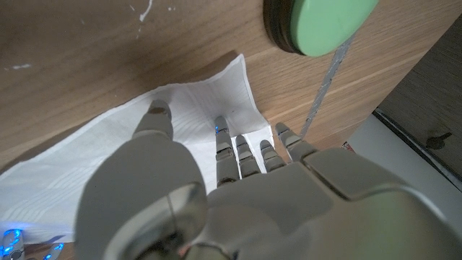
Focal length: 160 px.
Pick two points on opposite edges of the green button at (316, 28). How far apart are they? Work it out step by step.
Real size ≈ 7.5 cm
Opposite edges: (265, 28), (358, 28)
Size in the image = 358 − 265 = 93 px
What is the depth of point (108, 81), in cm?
12.1
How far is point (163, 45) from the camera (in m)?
0.118
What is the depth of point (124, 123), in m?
0.149
